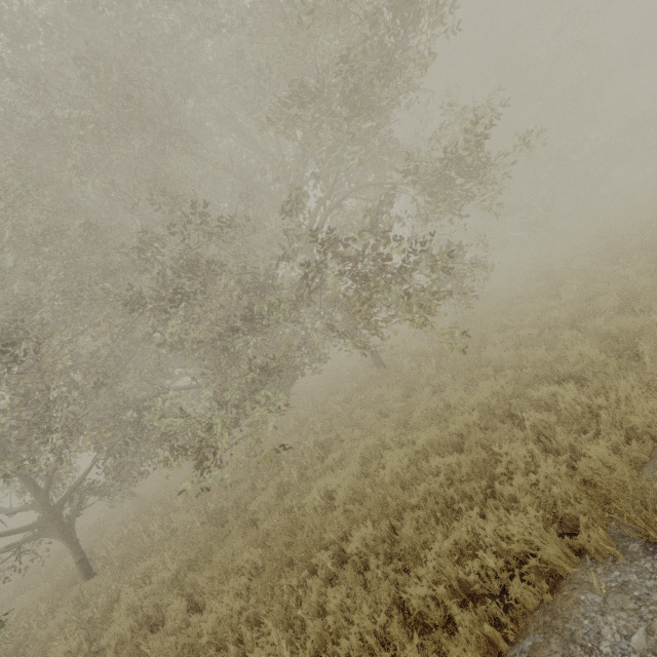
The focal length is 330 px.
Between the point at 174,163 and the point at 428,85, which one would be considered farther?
the point at 428,85

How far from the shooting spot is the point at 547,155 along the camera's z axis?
1869 cm

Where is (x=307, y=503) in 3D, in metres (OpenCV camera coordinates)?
(-0.42, 3.52, 6.61)

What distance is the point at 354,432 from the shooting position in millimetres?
8438

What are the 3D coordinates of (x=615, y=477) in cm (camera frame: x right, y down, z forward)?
(263, 137, 301)

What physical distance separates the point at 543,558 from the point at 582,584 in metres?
0.46

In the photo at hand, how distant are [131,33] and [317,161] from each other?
539cm

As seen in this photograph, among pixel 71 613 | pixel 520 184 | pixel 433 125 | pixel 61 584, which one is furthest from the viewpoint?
pixel 520 184

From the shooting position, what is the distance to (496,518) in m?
4.09

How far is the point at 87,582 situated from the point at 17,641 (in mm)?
1548

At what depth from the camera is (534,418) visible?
18.7ft

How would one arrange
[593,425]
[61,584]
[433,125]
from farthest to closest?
[433,125] > [61,584] > [593,425]

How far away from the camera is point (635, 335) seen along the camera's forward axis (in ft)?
20.2

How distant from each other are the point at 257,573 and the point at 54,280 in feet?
27.8

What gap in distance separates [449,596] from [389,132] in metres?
10.9

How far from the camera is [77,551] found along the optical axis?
8445 millimetres

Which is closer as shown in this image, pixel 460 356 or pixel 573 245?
pixel 460 356

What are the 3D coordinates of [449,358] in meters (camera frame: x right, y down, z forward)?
(3.49, 0.88, 9.49)

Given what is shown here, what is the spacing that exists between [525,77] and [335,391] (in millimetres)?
18890

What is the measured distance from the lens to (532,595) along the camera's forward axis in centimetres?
330

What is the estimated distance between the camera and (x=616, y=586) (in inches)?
107

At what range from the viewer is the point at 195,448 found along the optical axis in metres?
8.31

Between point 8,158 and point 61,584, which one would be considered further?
point 61,584
